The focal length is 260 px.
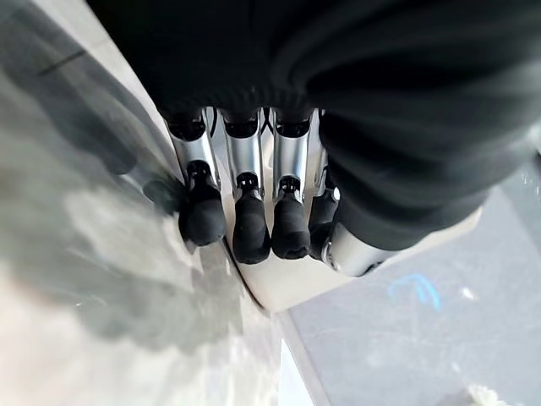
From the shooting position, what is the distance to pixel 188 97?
0.077m

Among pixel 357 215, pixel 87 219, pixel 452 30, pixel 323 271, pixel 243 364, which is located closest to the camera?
pixel 452 30

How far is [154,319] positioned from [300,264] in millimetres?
105

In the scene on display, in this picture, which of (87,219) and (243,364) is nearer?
(87,219)

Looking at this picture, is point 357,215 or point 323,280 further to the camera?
point 323,280

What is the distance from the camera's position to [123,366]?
0.054 meters

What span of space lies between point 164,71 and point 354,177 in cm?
5.6

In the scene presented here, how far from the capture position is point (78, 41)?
0.093m

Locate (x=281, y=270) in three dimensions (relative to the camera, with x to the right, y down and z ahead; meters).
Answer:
(0.003, 0.032, 0.163)

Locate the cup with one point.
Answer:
(296, 283)

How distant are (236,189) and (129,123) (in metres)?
0.055

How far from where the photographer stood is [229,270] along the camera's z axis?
0.152m

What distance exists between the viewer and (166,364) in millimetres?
67

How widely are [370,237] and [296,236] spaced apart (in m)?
0.045

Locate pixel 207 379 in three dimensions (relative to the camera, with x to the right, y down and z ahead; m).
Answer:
(-0.021, 0.050, 0.082)

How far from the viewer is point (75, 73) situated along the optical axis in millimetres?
81

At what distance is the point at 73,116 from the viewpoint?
2.76 inches

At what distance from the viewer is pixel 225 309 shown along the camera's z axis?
12.0cm
